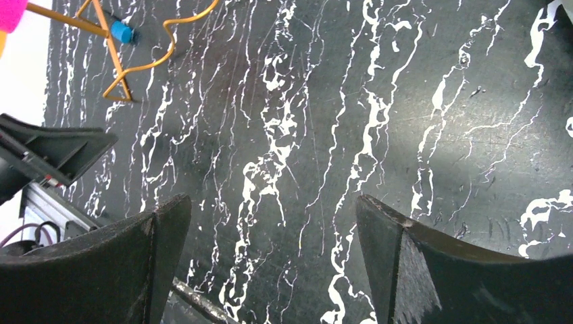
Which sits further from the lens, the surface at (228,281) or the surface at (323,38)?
the surface at (228,281)
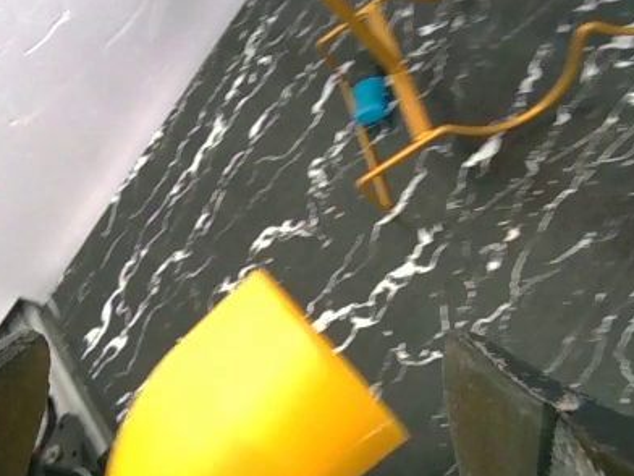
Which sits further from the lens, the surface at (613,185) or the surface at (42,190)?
the surface at (42,190)
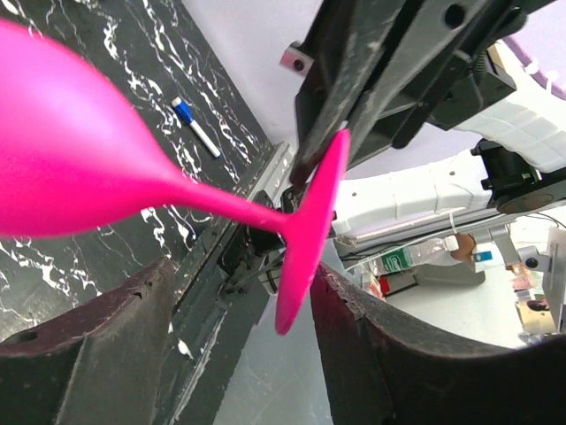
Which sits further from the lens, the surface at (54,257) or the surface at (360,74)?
the surface at (54,257)
